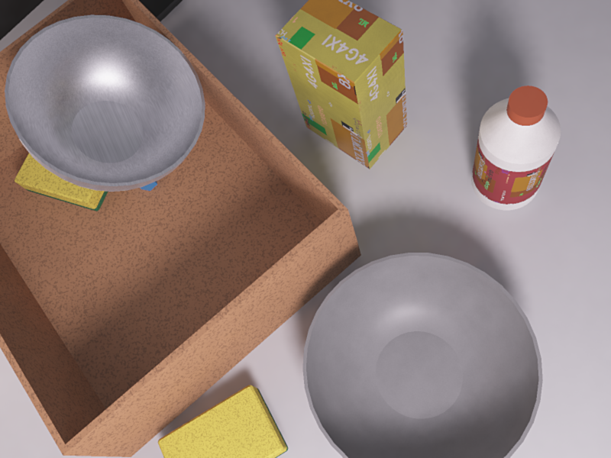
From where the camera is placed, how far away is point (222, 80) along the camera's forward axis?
2.374ft

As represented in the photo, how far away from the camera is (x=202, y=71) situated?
582 millimetres

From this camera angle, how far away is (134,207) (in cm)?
67.8

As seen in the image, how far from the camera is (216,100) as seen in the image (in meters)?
0.635

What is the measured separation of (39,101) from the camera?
23.12 inches

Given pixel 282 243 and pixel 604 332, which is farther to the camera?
pixel 282 243

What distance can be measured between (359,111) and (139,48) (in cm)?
24.5

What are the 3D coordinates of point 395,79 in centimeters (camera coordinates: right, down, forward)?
(8.4, -14.0, 55.8)

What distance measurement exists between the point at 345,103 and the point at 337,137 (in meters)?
0.091

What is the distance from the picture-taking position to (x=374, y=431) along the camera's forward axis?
53.3 centimetres

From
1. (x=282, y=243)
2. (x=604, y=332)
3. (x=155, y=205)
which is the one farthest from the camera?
(x=155, y=205)

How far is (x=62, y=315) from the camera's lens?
0.644 meters

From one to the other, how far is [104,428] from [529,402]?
34.6 centimetres

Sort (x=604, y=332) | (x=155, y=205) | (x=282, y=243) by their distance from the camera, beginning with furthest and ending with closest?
1. (x=155, y=205)
2. (x=282, y=243)
3. (x=604, y=332)

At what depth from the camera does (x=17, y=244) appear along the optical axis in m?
0.687

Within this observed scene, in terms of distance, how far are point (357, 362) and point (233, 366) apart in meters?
0.124

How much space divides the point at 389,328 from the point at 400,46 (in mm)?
260

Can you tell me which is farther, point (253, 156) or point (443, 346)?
point (253, 156)

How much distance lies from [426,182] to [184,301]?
0.926 ft

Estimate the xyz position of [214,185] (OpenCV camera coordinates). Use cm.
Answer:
(-10.2, -4.8, 66.9)

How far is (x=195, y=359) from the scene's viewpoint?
512 mm

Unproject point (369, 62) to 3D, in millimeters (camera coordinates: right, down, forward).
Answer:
(54, -140, 503)

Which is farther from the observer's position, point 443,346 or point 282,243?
point 282,243
